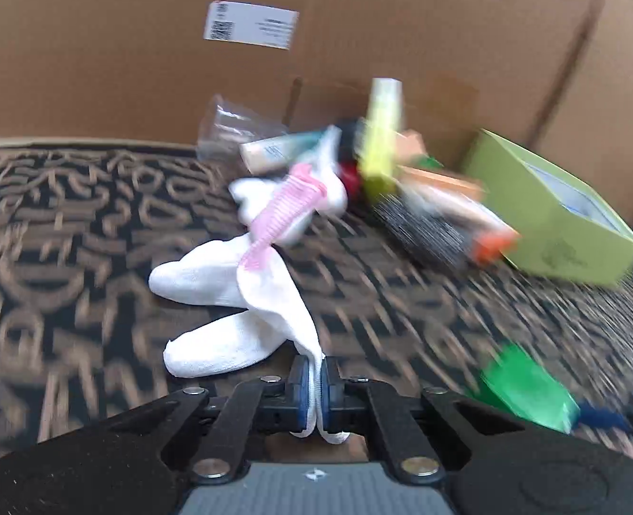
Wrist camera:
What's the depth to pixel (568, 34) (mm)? 299 millimeters, roughly.
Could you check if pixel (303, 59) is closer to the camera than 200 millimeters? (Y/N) N
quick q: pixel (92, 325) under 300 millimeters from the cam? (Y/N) Y
